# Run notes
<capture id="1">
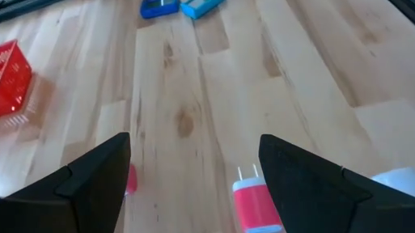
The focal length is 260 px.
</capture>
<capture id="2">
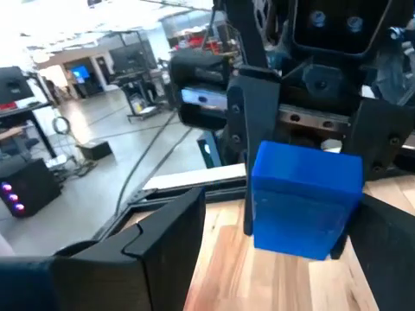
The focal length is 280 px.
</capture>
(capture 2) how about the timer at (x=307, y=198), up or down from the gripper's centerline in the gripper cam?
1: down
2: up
2: up
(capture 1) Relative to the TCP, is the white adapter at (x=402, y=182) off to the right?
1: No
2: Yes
2: Yes
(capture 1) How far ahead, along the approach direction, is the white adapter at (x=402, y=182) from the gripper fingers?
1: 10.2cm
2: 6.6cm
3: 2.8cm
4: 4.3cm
4: 4.3cm
